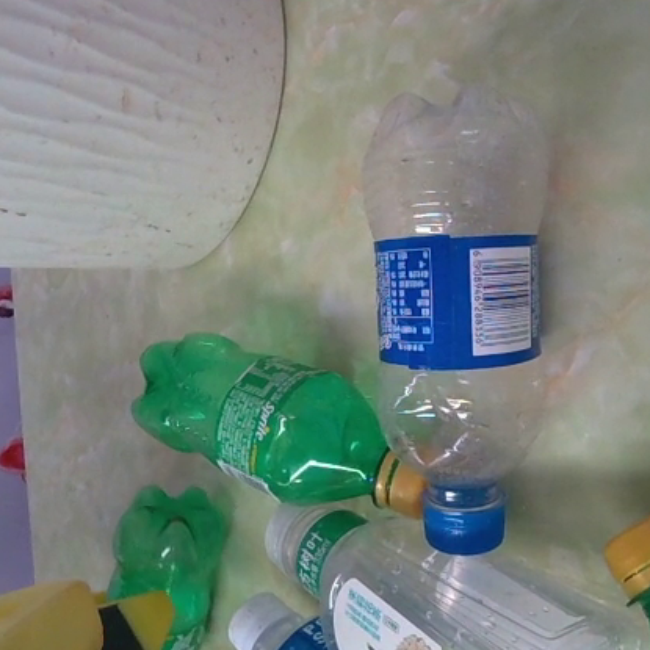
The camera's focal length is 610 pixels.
Which lies at a smaller distance from the gripper's fingertips, the green bottle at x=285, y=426 or the blue label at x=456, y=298?

The blue label

To reach the green bottle, does the blue cap at x=456, y=530 need to go left or right, judging by the image?

Left

Would the fingertips undershoot the blue cap at x=456, y=530 if the gripper advanced 0.06 m? Reply YES or NO.

YES

Taking the green bottle as the starting point, is the blue cap at x=456, y=530 up or down in the frame?

Down

